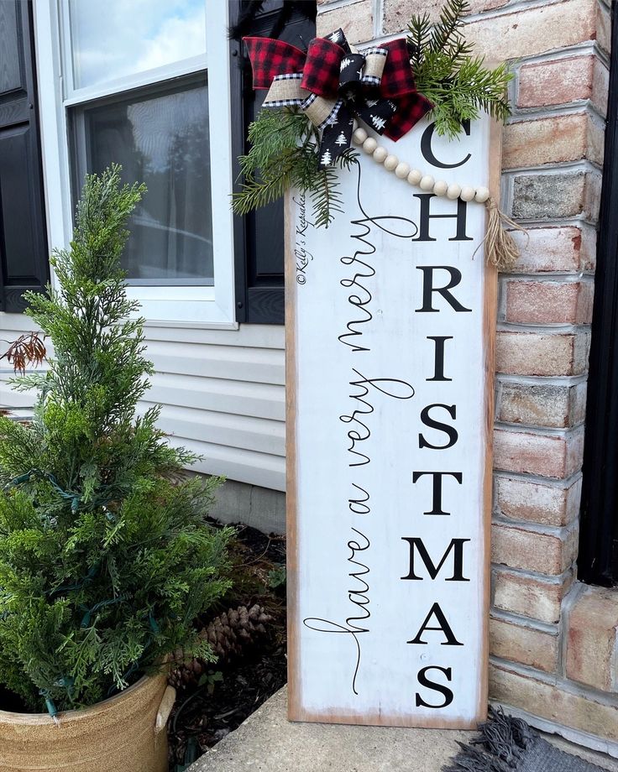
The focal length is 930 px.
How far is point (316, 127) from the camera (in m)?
1.175
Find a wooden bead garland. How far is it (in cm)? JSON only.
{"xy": [453, 192], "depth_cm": 115.1}
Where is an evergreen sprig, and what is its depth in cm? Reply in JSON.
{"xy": [287, 165], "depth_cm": 120.3}
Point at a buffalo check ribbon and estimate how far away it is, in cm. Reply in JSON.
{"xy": [339, 86], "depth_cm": 113.1}
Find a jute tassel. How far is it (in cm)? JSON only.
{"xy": [500, 238], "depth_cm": 114.0}
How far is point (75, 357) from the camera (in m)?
1.207
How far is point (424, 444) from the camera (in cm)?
121.4
